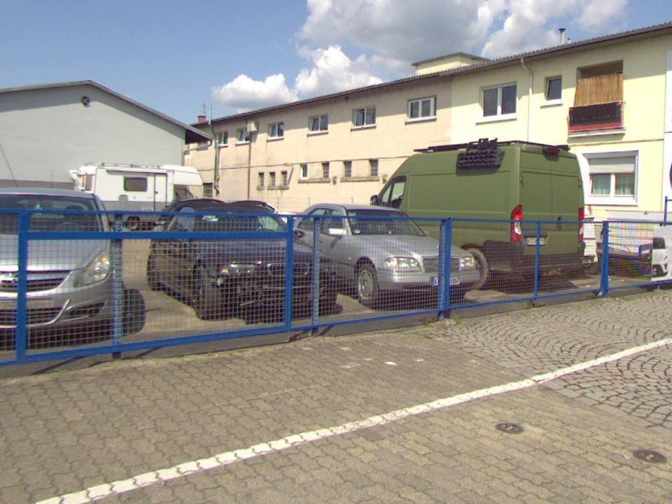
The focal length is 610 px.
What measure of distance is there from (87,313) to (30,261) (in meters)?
0.65

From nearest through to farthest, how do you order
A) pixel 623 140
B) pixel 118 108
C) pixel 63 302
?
pixel 63 302 → pixel 623 140 → pixel 118 108

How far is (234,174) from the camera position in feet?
139

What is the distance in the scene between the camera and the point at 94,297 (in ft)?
19.5

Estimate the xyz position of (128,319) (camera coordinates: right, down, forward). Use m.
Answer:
(-2.10, 0.65, 6.44)

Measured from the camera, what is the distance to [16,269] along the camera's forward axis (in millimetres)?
5633

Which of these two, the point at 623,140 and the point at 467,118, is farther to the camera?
the point at 467,118

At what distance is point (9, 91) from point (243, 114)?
1389 cm

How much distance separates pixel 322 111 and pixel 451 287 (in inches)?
1086

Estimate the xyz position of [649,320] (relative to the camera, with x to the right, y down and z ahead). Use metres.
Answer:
(4.16, 0.88, 7.87)

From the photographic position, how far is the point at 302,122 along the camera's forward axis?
117 feet

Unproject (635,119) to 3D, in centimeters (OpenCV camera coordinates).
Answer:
(1000, -424, 1941)

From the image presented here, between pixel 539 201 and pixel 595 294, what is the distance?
180 centimetres

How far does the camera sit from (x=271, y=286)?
721 cm

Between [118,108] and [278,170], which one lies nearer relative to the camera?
[118,108]

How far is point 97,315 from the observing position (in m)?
6.03

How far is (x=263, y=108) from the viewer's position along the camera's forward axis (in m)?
37.9

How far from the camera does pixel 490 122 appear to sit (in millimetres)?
24330

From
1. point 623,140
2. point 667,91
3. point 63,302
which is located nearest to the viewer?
point 63,302

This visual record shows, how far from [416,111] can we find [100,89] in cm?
1656

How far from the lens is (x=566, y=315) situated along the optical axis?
8.14 m

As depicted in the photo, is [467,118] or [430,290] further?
[467,118]

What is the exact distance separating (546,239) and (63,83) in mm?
28208
